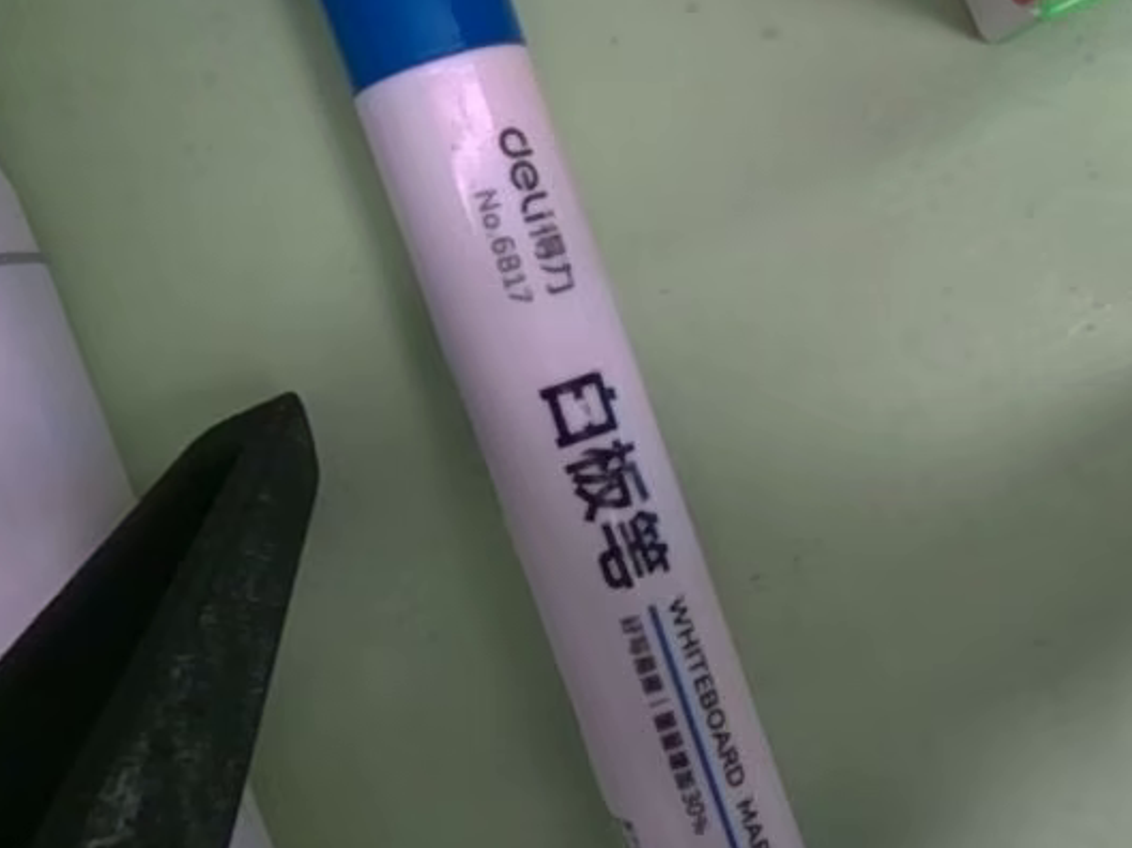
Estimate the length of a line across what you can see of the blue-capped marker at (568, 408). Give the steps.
Actual span ≈ 1.5 cm
Endpoints: (480, 440), (643, 382)
Span in the image = √((643 − 480)² + (440 − 382)²) = 173 px
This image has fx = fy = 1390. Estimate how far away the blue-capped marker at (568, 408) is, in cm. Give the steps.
Distance = focal length × actual span ÷ span in the image = 1390 × 1.5 ÷ 173 = 12.1 cm
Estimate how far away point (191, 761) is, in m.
0.092
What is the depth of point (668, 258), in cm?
13.2
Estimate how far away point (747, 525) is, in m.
0.137
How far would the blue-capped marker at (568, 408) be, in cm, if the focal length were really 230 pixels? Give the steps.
Distance = focal length × actual span ÷ span in the image = 230 × 1.5 ÷ 173 = 2.0 cm
